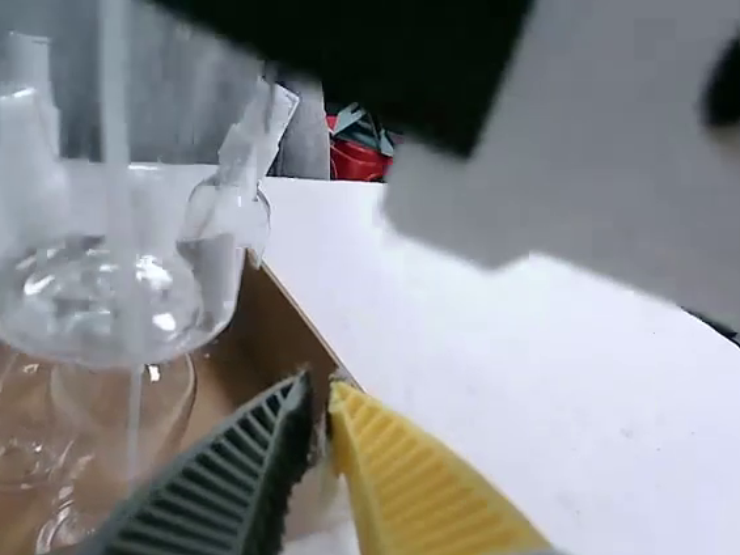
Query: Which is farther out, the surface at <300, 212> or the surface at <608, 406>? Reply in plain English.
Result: My answer is the surface at <300, 212>.
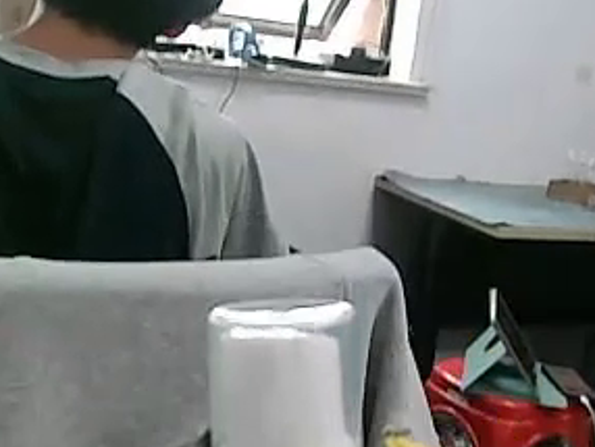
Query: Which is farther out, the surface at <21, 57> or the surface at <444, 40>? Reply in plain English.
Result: My answer is the surface at <444, 40>.
